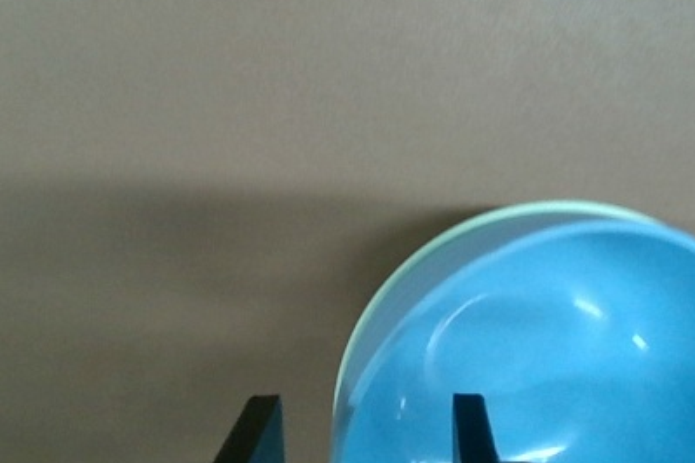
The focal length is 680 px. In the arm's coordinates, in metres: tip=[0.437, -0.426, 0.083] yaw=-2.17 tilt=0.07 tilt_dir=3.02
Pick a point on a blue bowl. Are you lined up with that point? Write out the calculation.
Blue bowl: pixel (610, 338)
Where the gripper would land: (369, 393)
Offset right in the picture ~ 0.083 m
Offset up in the picture ~ -0.006 m, ignoring height (the point only appears above the landing spot because of the viewpoint)
Picture right, in the arm's axes = (cos(yaw), sin(yaw)) = (cos(-2.17), sin(-2.17)) = (-0.564, -0.826)
Picture up, in the arm's axes = (-sin(yaw), cos(yaw)) = (0.826, -0.564)
Move = offset right * picture right + offset up * picture up = 0.083 * (-0.564, -0.826) + (-0.006) * (0.826, -0.564) = (-0.052, -0.065) m
New position = tip + move = (0.437, -0.426) + (-0.052, -0.065) = (0.385, -0.491) m
Distance to move = sqrt((-0.052)**2 + (-0.065)**2) = 0.083 m
Lined up (within 0.02 m)? 0.083 >= 0.02, so no
